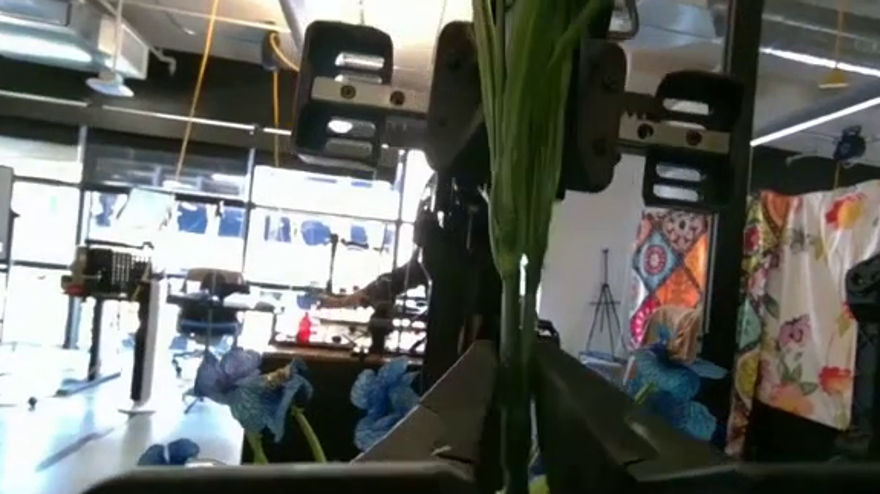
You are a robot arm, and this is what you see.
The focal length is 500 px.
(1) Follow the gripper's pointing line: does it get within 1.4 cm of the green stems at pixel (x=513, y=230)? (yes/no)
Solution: no
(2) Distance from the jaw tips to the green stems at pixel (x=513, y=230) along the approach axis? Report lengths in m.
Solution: 0.006 m along the approach axis.
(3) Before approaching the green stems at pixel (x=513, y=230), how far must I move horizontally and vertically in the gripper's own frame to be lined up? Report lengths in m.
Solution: It's 0.001 m to the left and 0.029 m up.
